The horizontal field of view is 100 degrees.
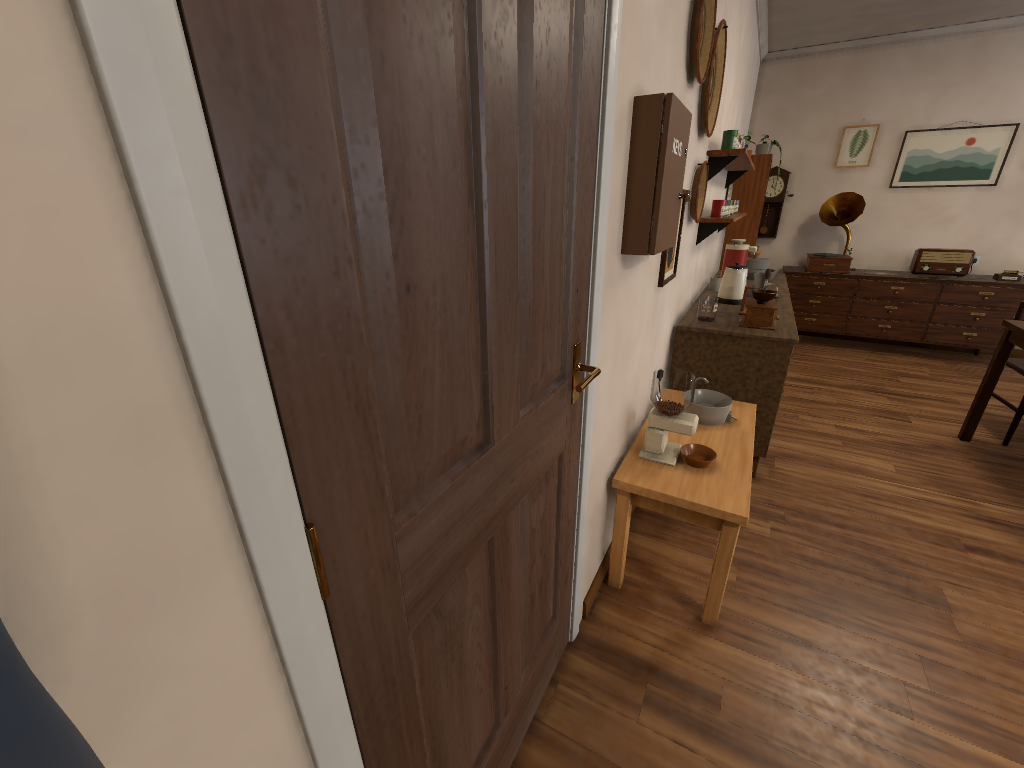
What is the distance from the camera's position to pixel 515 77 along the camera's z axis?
1.933 feet

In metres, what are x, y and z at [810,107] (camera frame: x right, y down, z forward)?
(2.871, -2.659, 4.140)

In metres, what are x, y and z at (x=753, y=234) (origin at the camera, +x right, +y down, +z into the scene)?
(2.169, -1.342, 3.865)

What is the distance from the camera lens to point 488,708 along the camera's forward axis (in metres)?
0.934

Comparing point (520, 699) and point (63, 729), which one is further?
point (520, 699)

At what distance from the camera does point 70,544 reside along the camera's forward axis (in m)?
0.255

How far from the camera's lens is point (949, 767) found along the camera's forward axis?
3.709 feet

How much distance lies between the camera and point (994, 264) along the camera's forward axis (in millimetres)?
3904

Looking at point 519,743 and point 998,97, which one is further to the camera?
point 998,97

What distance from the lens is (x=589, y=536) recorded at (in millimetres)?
1424

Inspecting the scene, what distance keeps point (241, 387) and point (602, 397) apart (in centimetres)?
104.6

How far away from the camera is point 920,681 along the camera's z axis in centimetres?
133.3

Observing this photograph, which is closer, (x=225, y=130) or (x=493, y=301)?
(x=225, y=130)

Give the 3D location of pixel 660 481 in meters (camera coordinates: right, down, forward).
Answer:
(0.506, 0.332, 1.468)

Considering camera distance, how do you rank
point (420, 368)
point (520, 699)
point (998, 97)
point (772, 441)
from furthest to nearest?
point (998, 97)
point (772, 441)
point (520, 699)
point (420, 368)

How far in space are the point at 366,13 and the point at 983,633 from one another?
7.806 feet

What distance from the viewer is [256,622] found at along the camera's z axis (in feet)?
1.230

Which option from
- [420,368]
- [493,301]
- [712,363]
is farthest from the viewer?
[712,363]

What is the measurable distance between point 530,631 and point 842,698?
1.014 m

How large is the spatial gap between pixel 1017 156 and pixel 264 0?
5.777m

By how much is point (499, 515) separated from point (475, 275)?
439 mm

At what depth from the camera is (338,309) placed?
0.402 m

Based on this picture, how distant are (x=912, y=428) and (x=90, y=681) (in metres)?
3.845
